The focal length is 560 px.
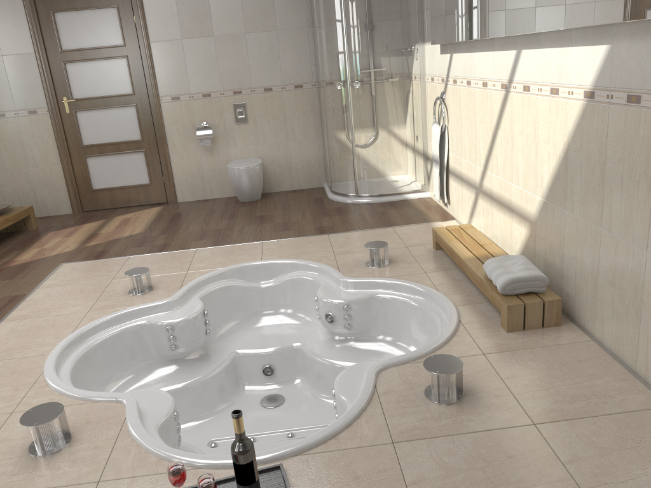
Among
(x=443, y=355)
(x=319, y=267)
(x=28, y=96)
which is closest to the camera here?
(x=443, y=355)

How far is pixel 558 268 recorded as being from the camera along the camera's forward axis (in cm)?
276

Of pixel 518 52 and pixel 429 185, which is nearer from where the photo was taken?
pixel 518 52

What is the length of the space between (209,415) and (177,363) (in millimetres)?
360

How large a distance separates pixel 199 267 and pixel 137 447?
190 centimetres

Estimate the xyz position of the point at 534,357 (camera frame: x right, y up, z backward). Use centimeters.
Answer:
(88, -48, -238)

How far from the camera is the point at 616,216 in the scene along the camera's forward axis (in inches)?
87.2

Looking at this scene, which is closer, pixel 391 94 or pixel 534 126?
pixel 534 126

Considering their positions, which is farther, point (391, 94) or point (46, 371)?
point (391, 94)

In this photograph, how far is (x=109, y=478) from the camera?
190 centimetres

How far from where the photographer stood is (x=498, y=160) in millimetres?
3389

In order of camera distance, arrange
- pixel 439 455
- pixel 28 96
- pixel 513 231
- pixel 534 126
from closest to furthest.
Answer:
1. pixel 439 455
2. pixel 534 126
3. pixel 513 231
4. pixel 28 96

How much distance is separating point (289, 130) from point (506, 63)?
295 centimetres

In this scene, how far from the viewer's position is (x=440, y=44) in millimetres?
4282

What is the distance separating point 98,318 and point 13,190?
3.24 m

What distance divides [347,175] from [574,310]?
2.85 m

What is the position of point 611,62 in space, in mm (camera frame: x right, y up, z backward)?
(1085, 689, -2140)

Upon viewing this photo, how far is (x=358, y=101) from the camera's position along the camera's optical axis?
16.0 ft

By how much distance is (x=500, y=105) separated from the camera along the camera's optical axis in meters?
3.27

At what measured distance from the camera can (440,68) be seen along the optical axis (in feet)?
14.3

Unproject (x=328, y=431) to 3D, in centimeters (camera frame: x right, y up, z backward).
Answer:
(1, -67, -200)

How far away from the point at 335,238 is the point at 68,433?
2430 millimetres

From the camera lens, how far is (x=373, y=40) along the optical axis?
4.70 meters
